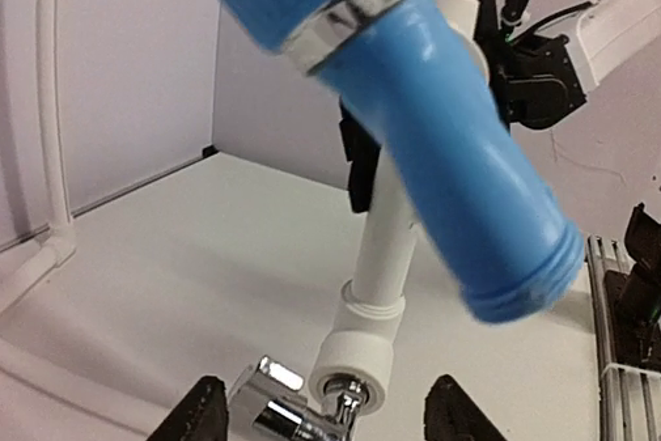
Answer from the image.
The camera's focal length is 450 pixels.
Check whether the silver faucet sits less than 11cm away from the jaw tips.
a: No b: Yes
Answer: b
